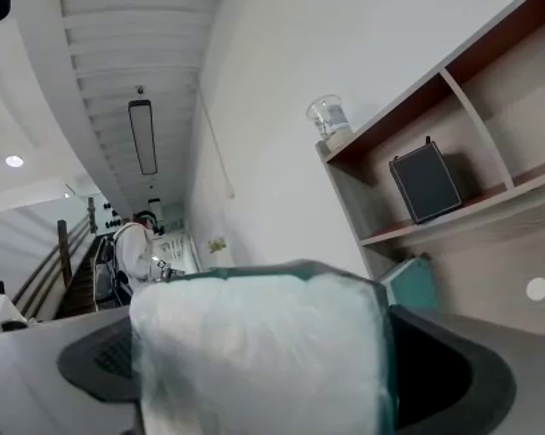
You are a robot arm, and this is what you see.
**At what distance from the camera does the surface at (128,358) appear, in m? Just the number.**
0.066

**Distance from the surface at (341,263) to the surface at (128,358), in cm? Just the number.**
70.1

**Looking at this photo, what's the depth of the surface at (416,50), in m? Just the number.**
0.315

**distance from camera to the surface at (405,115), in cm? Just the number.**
33.9

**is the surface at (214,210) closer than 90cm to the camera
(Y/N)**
N

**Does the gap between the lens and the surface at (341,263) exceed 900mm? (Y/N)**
N

